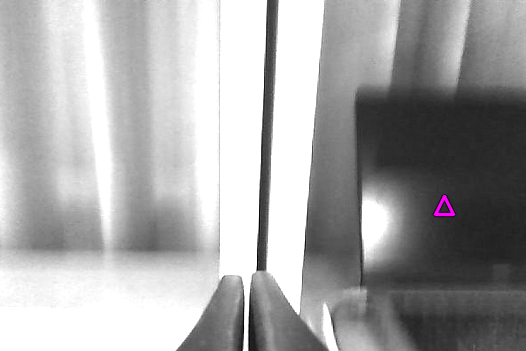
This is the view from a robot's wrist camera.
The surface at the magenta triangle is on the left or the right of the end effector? Right
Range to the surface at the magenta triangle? 50.3 centimetres
